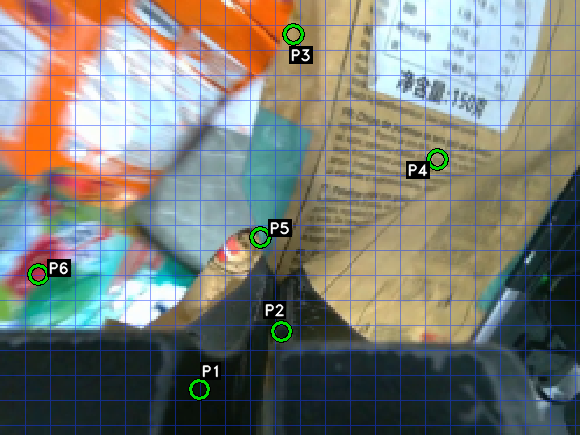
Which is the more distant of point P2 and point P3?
point P3
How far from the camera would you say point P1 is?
0.047 m
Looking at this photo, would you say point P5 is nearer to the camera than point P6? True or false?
true
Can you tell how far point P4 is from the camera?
0.122 m
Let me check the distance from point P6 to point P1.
0.254 m
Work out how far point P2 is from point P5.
0.038 m
